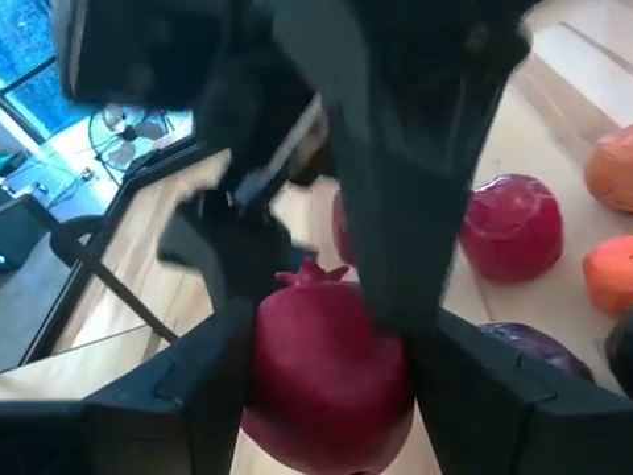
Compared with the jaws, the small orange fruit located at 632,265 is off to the right.
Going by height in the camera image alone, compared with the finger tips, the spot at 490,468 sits lower.
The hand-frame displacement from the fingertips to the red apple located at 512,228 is 11.5 cm to the right, 2.1 cm down and 13.8 cm forward.
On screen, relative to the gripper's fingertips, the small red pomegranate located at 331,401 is lower.
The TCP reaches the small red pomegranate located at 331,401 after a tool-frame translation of 0.3 cm to the left, 0.3 cm down and 2.8 cm back.
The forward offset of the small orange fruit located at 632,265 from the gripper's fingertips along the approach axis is 9.9 cm.
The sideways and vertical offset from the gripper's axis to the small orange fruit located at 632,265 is 15.8 cm to the right and 2.8 cm down.
